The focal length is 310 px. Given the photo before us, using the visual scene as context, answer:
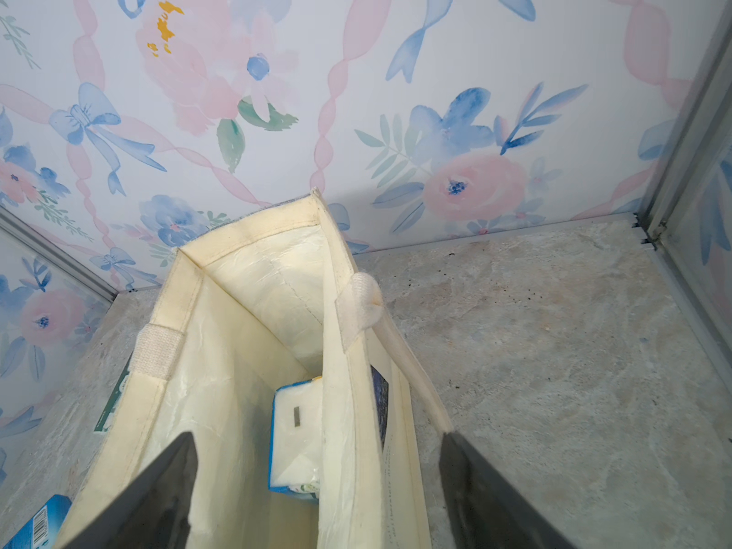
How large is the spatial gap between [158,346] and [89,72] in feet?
1.420

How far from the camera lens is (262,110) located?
0.432 meters

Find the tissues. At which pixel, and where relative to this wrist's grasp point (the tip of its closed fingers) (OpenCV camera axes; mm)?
(297, 428), offset (-59, 96, 214)

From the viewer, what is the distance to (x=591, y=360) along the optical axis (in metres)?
0.400

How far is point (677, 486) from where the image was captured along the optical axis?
0.324 m

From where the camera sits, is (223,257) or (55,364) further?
(55,364)

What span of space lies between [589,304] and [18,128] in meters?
0.943

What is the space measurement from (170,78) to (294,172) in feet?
0.695

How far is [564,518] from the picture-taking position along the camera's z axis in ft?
1.068

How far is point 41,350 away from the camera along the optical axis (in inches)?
25.70

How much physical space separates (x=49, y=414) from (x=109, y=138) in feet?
1.915

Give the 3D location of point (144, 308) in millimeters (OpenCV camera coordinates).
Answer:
(-568, 81, 715)

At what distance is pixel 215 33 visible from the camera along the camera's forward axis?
1.201 feet

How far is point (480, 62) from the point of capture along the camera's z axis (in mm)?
385

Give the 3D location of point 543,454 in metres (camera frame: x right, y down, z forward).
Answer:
(0.186, 0.180, 0.358)

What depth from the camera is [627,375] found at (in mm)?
384

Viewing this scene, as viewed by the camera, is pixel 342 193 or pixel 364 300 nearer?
pixel 364 300
